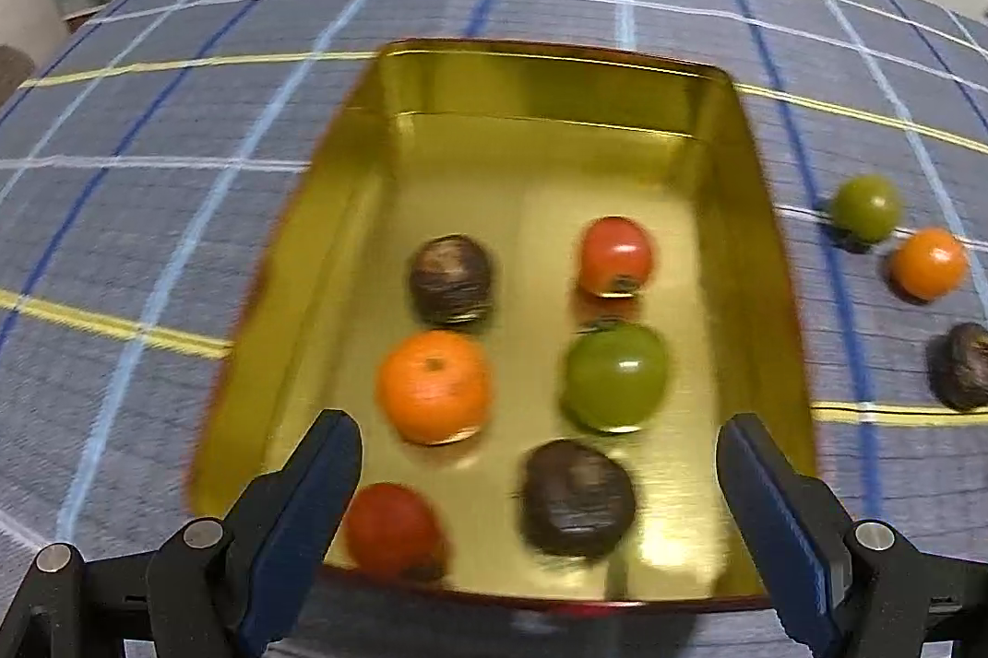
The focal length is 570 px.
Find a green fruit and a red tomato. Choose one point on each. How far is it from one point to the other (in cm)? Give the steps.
Green fruit: at (613, 365), depth ~ 17.5 cm
Red tomato: at (618, 256), depth ~ 21.0 cm
Difference across the image ~ 3.5 cm
Depth difference = 21.0 - 17.5 = 3.5 cm
Distance = sqrt(difference across the image**2 + depth difference**2) = sqrt(3.5**2 + 3.5**2) = 4.9 cm
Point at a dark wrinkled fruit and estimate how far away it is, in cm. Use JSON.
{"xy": [577, 498], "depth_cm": 15.2}
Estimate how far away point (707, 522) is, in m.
0.173
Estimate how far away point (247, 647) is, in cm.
5.5
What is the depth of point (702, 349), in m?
0.216
